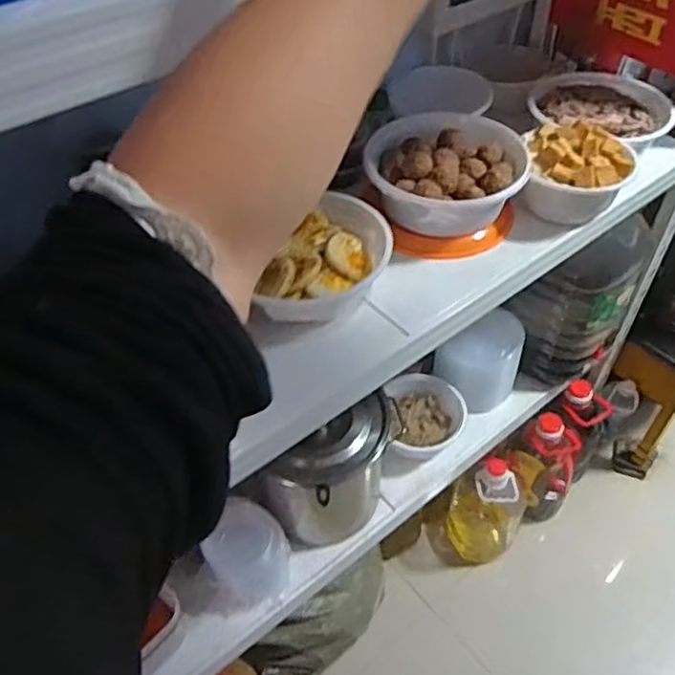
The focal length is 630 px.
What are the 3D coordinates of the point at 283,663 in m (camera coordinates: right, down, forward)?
(-0.120, 0.723, 1.399)

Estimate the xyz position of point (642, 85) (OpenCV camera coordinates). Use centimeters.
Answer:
(55.7, -46.1, 115.2)

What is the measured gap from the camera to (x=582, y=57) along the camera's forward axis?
1.22m

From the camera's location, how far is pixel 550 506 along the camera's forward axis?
173.9 centimetres

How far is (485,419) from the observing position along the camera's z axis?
1354 mm

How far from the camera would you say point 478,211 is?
92.6 cm

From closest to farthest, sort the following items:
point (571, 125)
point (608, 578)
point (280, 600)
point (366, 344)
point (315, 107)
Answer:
point (315, 107) → point (366, 344) → point (571, 125) → point (280, 600) → point (608, 578)

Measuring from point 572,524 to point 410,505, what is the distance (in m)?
0.89

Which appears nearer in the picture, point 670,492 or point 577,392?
point 577,392

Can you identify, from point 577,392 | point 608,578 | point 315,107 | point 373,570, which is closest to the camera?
point 315,107

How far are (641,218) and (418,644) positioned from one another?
1.18 meters

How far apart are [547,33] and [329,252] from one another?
79.3 cm

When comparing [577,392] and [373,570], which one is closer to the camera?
[373,570]

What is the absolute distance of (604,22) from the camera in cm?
117.3

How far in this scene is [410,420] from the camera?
1312 millimetres

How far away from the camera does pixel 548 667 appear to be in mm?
1748

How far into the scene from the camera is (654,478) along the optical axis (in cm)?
191.2

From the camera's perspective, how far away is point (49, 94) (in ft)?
1.23

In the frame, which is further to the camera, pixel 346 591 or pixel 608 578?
pixel 608 578

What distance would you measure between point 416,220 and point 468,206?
7.7 cm

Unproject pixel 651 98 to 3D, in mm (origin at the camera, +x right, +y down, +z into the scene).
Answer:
(574, -436, 1150)

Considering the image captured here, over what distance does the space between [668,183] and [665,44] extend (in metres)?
0.24

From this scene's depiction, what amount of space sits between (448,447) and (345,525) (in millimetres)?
274
